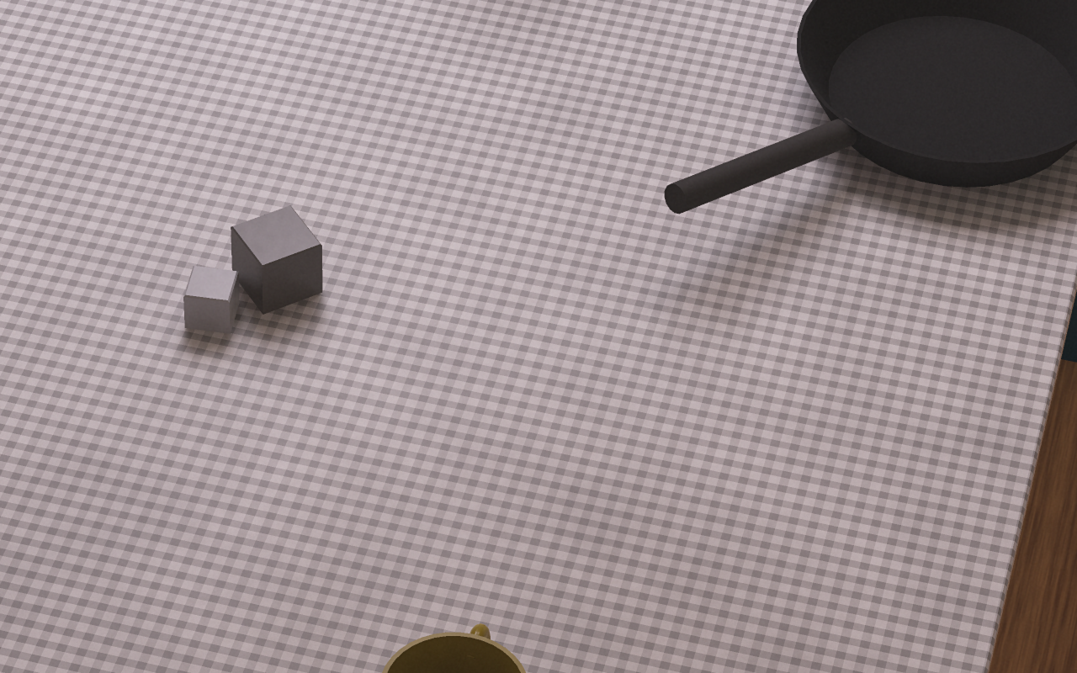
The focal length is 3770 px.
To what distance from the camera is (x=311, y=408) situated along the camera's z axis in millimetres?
2537

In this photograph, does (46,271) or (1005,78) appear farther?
(1005,78)

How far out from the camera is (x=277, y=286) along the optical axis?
2588 mm

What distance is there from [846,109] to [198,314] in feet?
1.71

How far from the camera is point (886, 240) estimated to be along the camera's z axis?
105.34 inches

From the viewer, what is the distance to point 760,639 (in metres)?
2.40

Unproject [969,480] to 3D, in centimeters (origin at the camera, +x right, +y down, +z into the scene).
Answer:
(28.7, 9.6, 250.9)

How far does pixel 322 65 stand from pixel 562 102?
0.18m

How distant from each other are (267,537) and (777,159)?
1.552 feet

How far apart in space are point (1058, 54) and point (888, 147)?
20.9 centimetres

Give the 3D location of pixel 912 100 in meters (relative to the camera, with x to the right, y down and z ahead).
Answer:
(0.276, -0.174, 2.779)

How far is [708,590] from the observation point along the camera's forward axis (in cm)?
243.1

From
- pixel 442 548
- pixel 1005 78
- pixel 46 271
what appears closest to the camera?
pixel 442 548

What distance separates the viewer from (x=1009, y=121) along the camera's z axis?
108.89 inches

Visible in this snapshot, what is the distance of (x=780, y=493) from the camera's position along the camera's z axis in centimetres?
249.5

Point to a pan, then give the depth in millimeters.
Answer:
[925, 93], 2785 millimeters

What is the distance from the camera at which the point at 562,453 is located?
251.5cm

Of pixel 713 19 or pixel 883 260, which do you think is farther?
pixel 713 19
